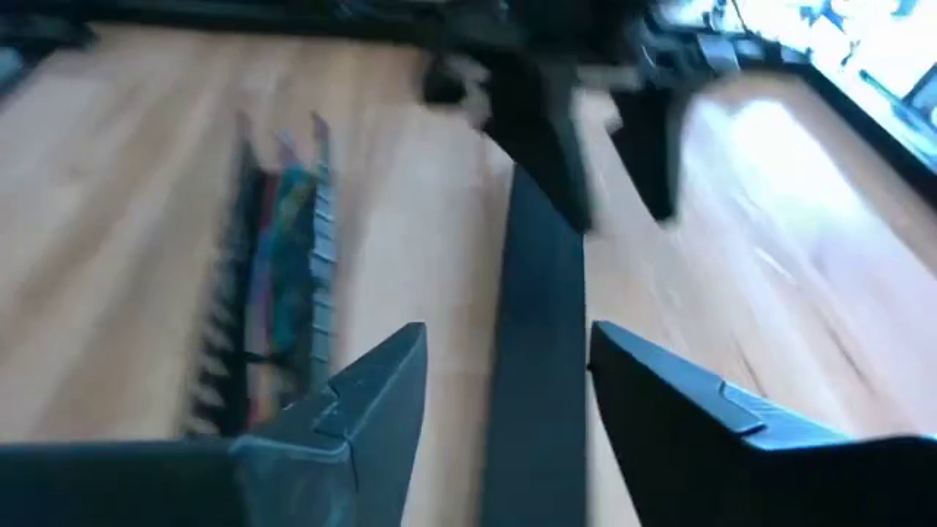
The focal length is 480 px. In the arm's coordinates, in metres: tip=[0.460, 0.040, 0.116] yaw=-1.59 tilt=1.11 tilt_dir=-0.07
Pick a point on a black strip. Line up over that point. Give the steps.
Black strip: pixel (535, 456)
Spot straight below the gripper: (466, 510)
Offset right in the picture: about 0.033 m
Offset up in the picture: about 0.025 m
Picture right, in the arm's axes = (cos(yaw), sin(yaw)) = (cos(-1.59), sin(-1.59)) = (-0.019, -1.000)
Picture up, in the arm's axes = (-sin(yaw), cos(yaw)) = (1.000, -0.019)
Move = offset right * picture right + offset up * picture up = 0.033 * (-0.019, -1.000) + 0.025 * (1.000, -0.019) = (0.024, -0.033) m
New position = tip + move = (0.460, 0.040) + (0.024, -0.033) = (0.484, 0.007) m
Distance to move = sqrt(0.024^2 + (-0.033)^2) = 0.041 m
Lined up to begin with (within 0.02 m)? 0.041 >= 0.02, so no
